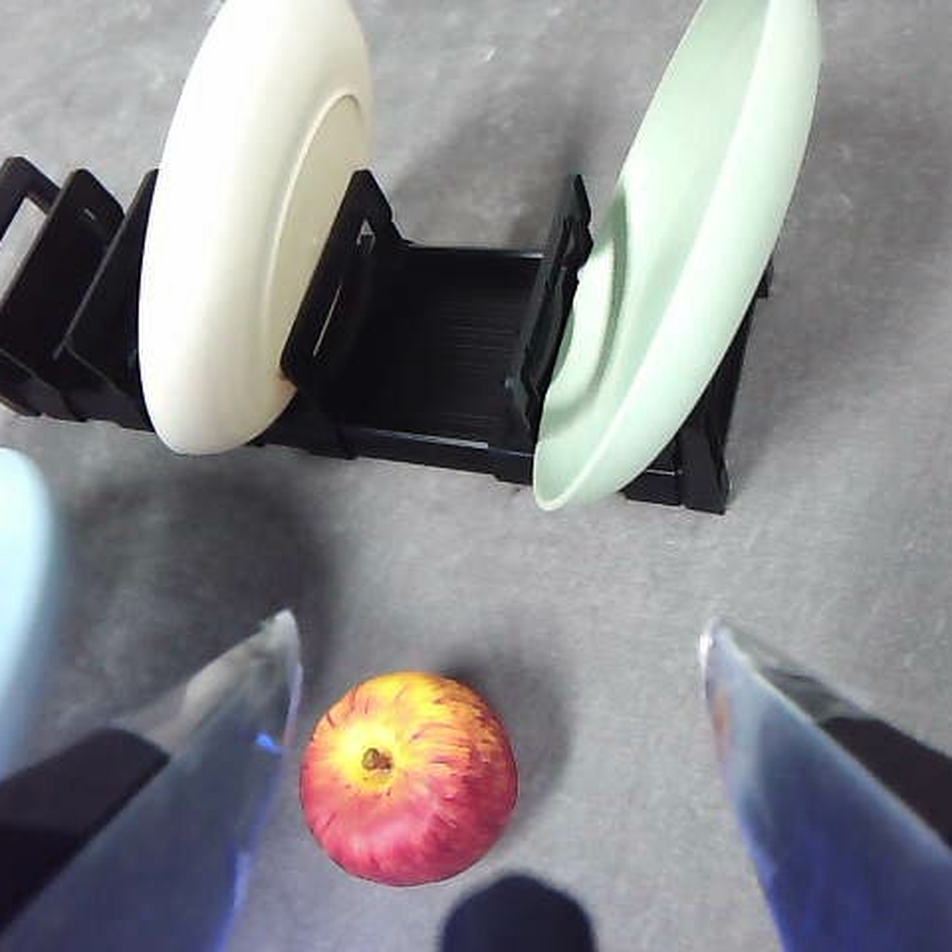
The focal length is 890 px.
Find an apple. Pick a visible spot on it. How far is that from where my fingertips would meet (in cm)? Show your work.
Where the fingertips would meet: pixel (502, 645), depth ≈ 13.4 cm
Apple: pixel (407, 776), depth ≈ 29.4 cm
Ahead = object depth - fingertip depth = 29.4 - 13.4 = 16.0 cm
Right of the fingertips ≈ -3.1 cm
Down from the fingertips ≈ 7.4 cm
Distance = √(ahead² + right² + down²) = √(16.0² + (-3.1)² + 7.4²) = 17.9 cm
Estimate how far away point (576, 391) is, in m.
0.38
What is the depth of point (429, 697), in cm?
30.3
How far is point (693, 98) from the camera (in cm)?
34.6
